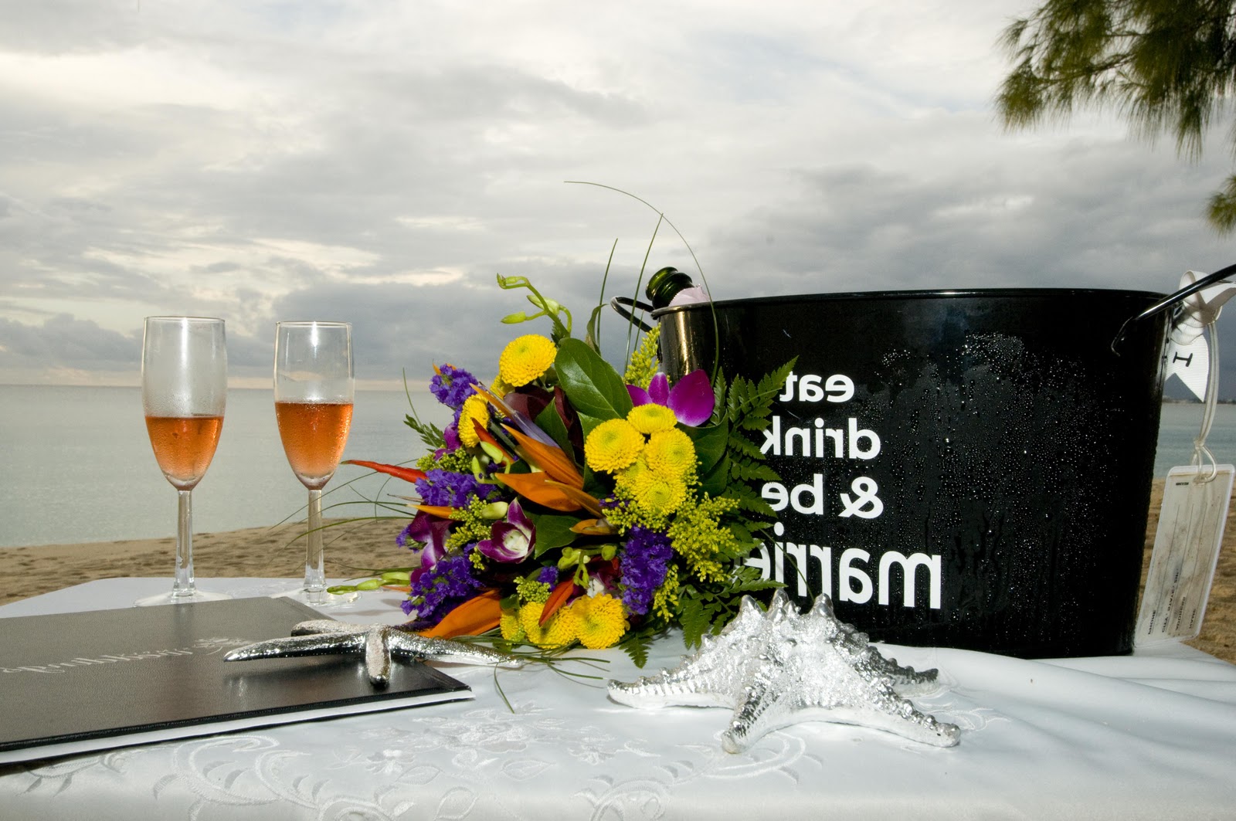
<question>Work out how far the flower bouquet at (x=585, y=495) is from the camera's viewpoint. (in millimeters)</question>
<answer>Around 785 millimeters.</answer>
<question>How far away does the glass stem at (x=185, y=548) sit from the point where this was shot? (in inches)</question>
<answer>It's 39.1 inches away.</answer>
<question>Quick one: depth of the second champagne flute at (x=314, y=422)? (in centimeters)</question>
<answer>The second champagne flute at (x=314, y=422) sits about 100.8 centimeters away.</answer>
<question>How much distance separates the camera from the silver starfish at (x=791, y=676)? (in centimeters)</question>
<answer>That's 65.7 centimeters.</answer>
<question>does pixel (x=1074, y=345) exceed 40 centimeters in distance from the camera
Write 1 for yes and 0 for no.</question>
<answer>1</answer>
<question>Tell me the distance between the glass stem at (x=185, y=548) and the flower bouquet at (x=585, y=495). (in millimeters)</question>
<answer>Just about 378 millimeters.</answer>
